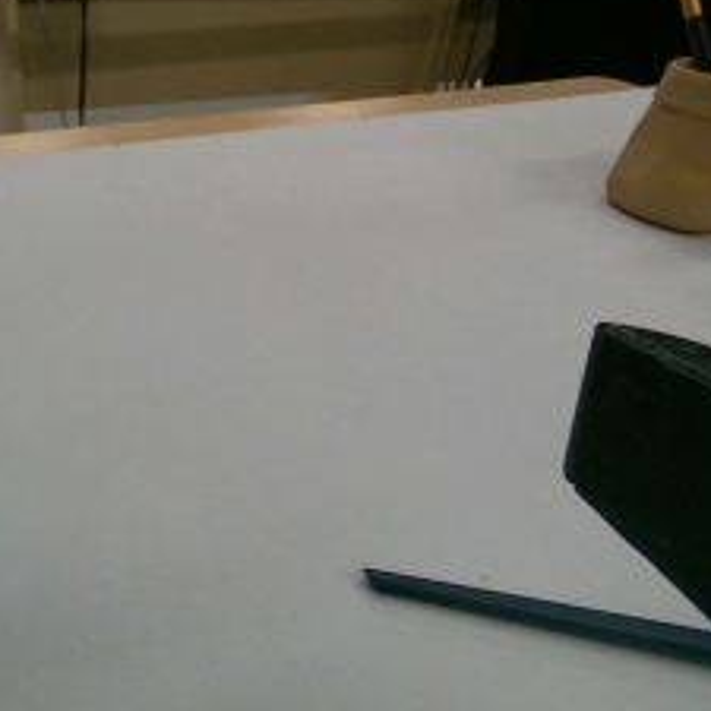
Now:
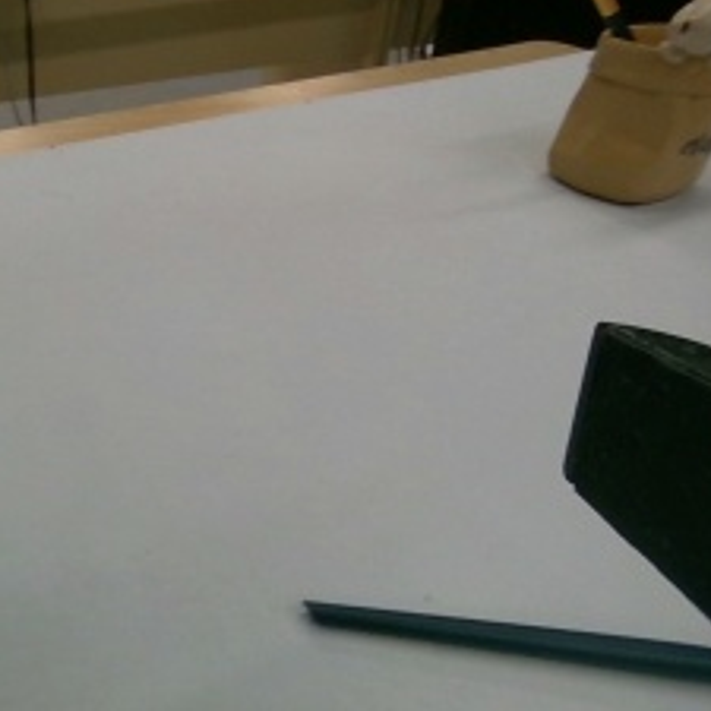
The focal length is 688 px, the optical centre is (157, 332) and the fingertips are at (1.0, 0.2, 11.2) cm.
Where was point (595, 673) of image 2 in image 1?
[640, 655]
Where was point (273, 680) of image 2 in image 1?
[333, 639]
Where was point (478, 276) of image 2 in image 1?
[534, 291]
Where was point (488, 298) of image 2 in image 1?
[544, 312]
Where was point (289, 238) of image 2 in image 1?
[345, 243]
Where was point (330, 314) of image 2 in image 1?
[384, 317]
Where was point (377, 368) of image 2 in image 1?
[431, 369]
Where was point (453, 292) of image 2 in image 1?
[509, 304]
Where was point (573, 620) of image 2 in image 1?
[621, 605]
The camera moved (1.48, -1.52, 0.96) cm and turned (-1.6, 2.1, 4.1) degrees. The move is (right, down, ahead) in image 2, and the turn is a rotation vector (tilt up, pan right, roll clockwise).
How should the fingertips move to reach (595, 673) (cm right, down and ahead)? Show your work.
In image 1: (640, 655)
Lens distortion: small
Corrected for the turn = (640, 655) rotated by (1.6, -2.1, -4.1) degrees = (618, 591)
Shift in y = 591 - 673 = -82 px
Pixels from centre = 591 - 332 = 259 px
Depth = (focal length * move down - pixels from centre * move ahead) / shift = (688 * (-1.52) - 259 * 0.96) / (-82) = (-1045.76 - 248.64) / (-82) = -1294.4 / (-82) = 15.8 cm
Right of the camera = (x - centre x) * depth / focal length = (595 - 157) * 15.8 / 688 = 10.1 cm
Down from the camera = (y - centre y) * depth / focal length = (673 - 332) * 15.8 / 688 = 7.8 cm
From the fingertips = (right, down, depth) - fingertips = (10.1, 7.8, 15.8) - (1.0, 0.2, 11.2) = (9.1, 7.6, 4.6) cm
Is that point where the fingertips would close? no
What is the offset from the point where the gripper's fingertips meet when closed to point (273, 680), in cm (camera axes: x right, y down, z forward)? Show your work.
In image 1: (333, 639)
Lens distortion: small
Corrected for the turn = (333, 639) rotated by (1.6, -2.1, -4.1) degrees = (325, 601)
Shift in y = 601 - 680 = -79 px
Pixels from centre = 601 - 332 = 269 px
Depth = (focal length * move down - pixels from centre * move ahead) / shift = (688 * (-1.52) - 269 * 0.96) / (-79) = (-1045.76 - 258.24) / (-79) = -1304 / (-79) = 16.5 cm
Right of the camera = (x - centre x) * depth / focal length = (273 - 157) * 16.5 / 688 = 2.8 cm
Down from the camera = (y - centre y) * depth / focal length = (680 - 332) * 16.5 / 688 = 8.3 cm
From the fingertips = (right, down, depth) - fingertips = (2.8, 8.3, 16.5) - (1.0, 0.2, 11.2) = (1.8, 8.1, 5.3) cm
Is that point where the fingertips would close? no
